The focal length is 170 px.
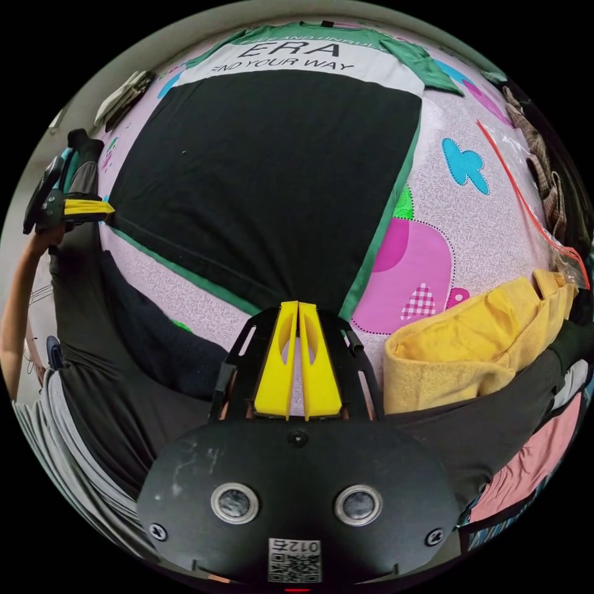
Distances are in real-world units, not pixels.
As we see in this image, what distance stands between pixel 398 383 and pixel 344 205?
212mm

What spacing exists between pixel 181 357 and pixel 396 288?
32.5 centimetres

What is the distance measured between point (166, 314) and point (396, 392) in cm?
36.4

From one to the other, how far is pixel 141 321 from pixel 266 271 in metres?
0.232

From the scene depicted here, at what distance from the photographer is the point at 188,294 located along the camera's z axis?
9.53 inches

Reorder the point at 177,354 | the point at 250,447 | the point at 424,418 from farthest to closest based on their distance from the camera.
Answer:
the point at 177,354, the point at 424,418, the point at 250,447

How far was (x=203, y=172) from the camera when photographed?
193mm

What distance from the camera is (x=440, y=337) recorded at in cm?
16.2

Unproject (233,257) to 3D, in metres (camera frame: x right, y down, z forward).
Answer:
(-0.085, -0.061, 0.218)

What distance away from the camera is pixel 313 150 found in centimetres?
17.0

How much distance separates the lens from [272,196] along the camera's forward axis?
19.2 centimetres

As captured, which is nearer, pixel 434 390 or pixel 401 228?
pixel 434 390

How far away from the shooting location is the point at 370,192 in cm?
17.5

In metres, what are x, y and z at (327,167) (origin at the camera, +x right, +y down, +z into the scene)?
(0.037, -0.166, 0.174)

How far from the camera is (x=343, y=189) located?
178 mm

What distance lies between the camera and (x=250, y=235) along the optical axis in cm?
20.7

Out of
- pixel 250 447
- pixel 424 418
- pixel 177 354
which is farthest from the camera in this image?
pixel 177 354

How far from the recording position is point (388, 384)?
17.3cm

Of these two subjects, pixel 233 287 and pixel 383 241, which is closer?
pixel 383 241

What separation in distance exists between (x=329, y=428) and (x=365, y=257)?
18.9cm

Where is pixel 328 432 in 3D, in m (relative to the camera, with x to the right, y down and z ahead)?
(0.010, 0.041, 0.046)

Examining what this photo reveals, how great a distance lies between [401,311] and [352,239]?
0.364 feet
